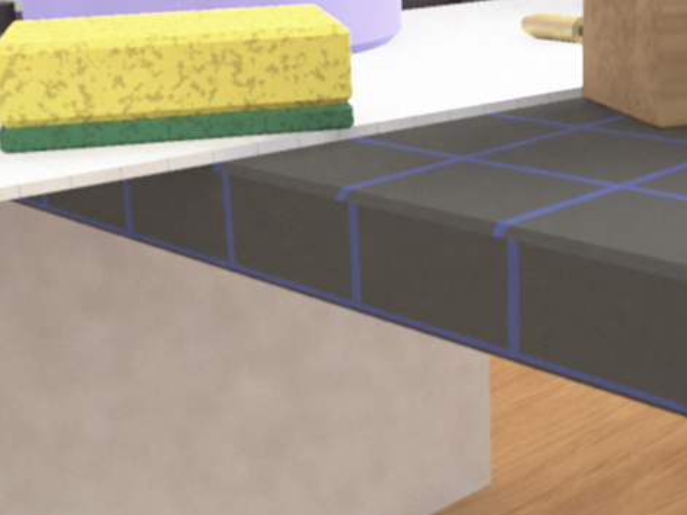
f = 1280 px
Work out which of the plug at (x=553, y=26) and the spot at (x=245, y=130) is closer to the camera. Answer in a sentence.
The nearer one is the spot at (x=245, y=130).
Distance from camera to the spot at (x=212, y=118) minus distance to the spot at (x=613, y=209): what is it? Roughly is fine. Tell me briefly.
Something like 0.06 metres.
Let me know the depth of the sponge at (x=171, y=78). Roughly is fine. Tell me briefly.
About 0.30 metres.
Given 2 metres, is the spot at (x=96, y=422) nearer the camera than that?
Yes
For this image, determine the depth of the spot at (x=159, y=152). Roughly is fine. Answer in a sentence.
Its depth is about 0.30 metres.
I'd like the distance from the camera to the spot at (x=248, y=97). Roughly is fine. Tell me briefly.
Somewhere near 0.31 metres.
